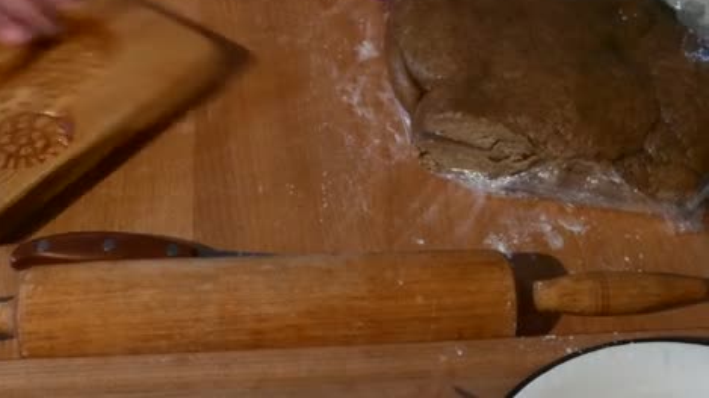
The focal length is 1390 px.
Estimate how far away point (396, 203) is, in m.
0.812
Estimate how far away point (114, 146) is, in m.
0.826
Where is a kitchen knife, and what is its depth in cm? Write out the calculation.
Pixel: (108, 250)
Opposite edges: (14, 250), (262, 253)
Apparent size = sqrt((262 - 14)**2 + (253 - 250)**2) = 248 px
Physical size ~ 13.6 cm
Distance = focal length * physical size / apparent size = 1390 * 13.6 / 248 = 76.2 cm
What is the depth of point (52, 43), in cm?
87.8
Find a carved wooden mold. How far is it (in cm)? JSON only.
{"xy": [32, 108], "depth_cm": 84.3}
